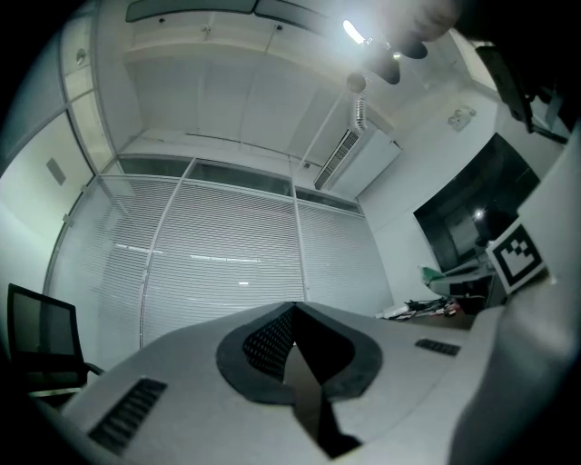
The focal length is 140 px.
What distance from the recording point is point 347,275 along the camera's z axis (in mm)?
1407

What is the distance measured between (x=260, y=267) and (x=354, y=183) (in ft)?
5.893

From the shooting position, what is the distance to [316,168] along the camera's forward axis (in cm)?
225.3

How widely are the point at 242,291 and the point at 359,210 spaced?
84.72 inches

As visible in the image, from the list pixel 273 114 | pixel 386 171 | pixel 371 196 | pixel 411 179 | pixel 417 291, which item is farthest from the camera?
pixel 371 196

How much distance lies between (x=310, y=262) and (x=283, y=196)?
0.817 metres

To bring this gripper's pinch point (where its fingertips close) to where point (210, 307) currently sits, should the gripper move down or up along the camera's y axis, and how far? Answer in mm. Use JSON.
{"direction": "down", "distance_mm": 456}

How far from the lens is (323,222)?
1.659 meters

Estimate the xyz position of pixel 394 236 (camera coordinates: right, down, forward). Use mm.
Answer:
(1374, 34, 1628)

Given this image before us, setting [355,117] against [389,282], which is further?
[389,282]

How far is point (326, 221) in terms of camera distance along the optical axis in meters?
1.685

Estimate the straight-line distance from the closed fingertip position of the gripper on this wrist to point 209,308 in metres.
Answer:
1.015

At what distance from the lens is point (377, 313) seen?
130.6cm

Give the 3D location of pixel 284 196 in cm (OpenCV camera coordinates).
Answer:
(-10.7, -44.0, 157.2)

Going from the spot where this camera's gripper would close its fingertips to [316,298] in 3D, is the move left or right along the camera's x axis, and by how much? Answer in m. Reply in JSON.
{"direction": "right", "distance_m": 0.195}

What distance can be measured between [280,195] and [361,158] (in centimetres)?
116.5

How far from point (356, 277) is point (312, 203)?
1032 millimetres

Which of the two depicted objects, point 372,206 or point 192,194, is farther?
point 372,206

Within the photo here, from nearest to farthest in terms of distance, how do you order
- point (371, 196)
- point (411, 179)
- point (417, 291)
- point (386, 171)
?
point (417, 291) < point (411, 179) < point (386, 171) < point (371, 196)

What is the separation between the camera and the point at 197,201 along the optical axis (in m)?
1.126

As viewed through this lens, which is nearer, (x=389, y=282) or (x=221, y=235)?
(x=221, y=235)

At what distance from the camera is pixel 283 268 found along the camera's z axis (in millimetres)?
1181

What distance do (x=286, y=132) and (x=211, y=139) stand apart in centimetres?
113.6

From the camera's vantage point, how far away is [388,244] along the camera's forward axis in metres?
1.708

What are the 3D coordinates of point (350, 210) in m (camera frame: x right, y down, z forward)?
(0.930, -0.389, 2.121)

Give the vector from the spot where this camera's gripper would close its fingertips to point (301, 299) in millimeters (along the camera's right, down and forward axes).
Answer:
(61, 507, 1000)

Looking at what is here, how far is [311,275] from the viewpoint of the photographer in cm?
124.8
